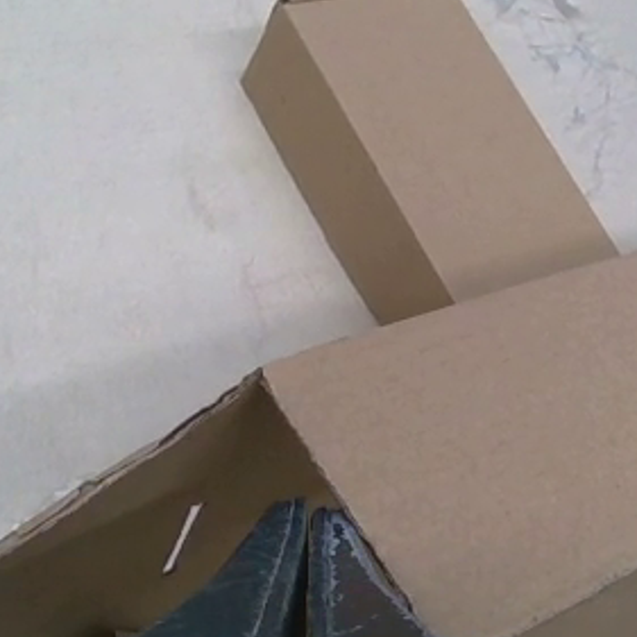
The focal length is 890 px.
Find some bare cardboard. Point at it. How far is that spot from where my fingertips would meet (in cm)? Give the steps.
Where the fingertips would meet: pixel (310, 529), depth ≈ 14.8 cm
Bare cardboard: pixel (438, 189), depth ≈ 35.4 cm
Forward = object depth − fingertip depth = 35.4 − 14.8 = 20.6 cm
Right of the fingertips ≈ 4.0 cm
Down from the fingertips ≈ -10.2 cm
Straight-line distance = √(forward² + right² + down²) = √(20.6² + 4.0² + (-10.2)²) = 23.3 cm
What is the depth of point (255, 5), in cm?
42.6
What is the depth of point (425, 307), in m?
0.352
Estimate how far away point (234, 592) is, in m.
0.104
